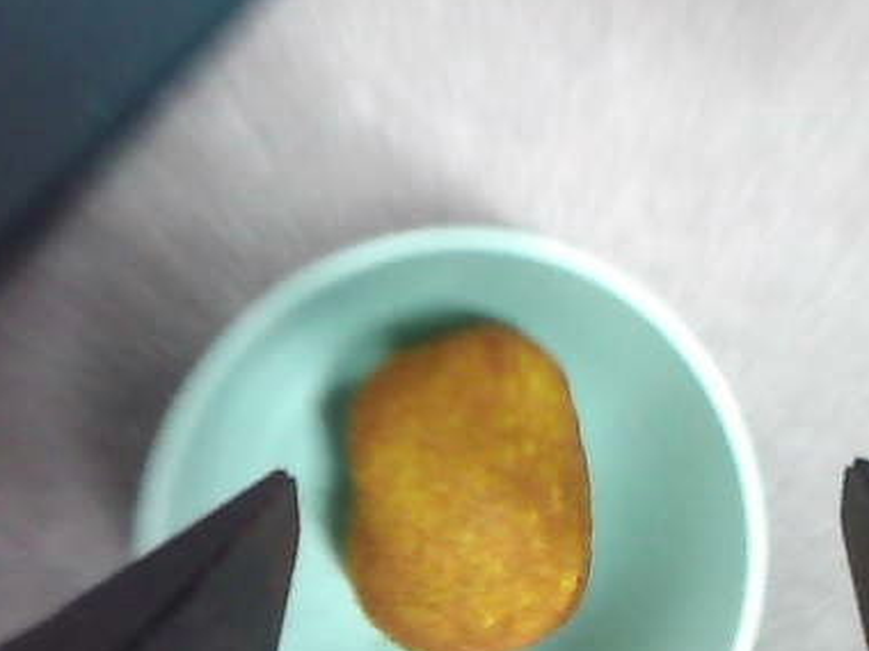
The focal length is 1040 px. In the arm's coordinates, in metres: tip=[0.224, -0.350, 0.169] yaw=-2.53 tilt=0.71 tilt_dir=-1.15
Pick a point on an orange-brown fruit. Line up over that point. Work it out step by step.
Orange-brown fruit: pixel (469, 487)
Going straight down, the gripper lands at: (507, 545)
Offset right in the image ≈ -0.008 m
Offset up in the image ≈ 0.011 m
Image right, in the arm's axes = (cos(yaw), sin(yaw)) = (cos(-2.53), sin(-2.53)) = (-0.819, -0.574)
Image up, in the arm's axes = (-sin(yaw), cos(yaw)) = (0.574, -0.819)
Move = offset right × image right + offset up × image up = -0.008 × (-0.819, -0.574) + 0.011 × (0.574, -0.819) = (0.013, -0.004) m
Target = tip + move = (0.224, -0.350) + (0.013, -0.004) = (0.237, -0.354) m
Distance to move = √(0.013² + (-0.004)²) = 0.014 m
Lined up already (within 0.02 m)? 0.014 < 0.02, so yes
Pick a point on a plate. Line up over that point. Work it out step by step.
Plate: pixel (270, 410)
Going straight down, the gripper lands at: (507, 545)
Offset right in the image ≈ -0.053 m
Offset up in the image ≈ 0.032 m
Image right, in the arm's axes = (cos(yaw), sin(yaw)) = (cos(-2.53), sin(-2.53)) = (-0.819, -0.574)
Image up, in the arm's axes = (-sin(yaw), cos(yaw)) = (0.574, -0.819)
Move = offset right × image right + offset up × image up = -0.053 × (-0.819, -0.574) + 0.032 × (0.574, -0.819) = (0.062, 0.004) m
Target = tip + move = (0.224, -0.350) + (0.062, 0.004) = (0.286, -0.346) m
Distance to move = √(0.062² + 0.004²) = 0.062 m
Lined up already (within 0.02 m)? 0.062 ≥ 0.02, so no
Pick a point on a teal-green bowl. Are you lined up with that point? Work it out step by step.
Teal-green bowl: pixel (684, 453)
Going straight down, the gripper lands at: (507, 545)
Offset right in the image ≈ 0.041 m
Offset up in the image ≈ 0.020 m
Image right, in the arm's axes = (cos(yaw), sin(yaw)) = (cos(-2.53), sin(-2.53)) = (-0.819, -0.574)
Image up, in the arm's axes = (-sin(yaw), cos(yaw)) = (0.574, -0.819)
Move = offset right × image right + offset up × image up = 0.041 × (-0.819, -0.574) + 0.020 × (0.574, -0.819) = (-0.022, -0.040) m
Target = tip + move = (0.224, -0.350) + (-0.022, -0.040) = (0.202, -0.390) m
Distance to move = √((-0.022)² + (-0.040)²) = 0.046 m
Lined up (within 0.02 m)? 0.046 ≥ 0.02, so no
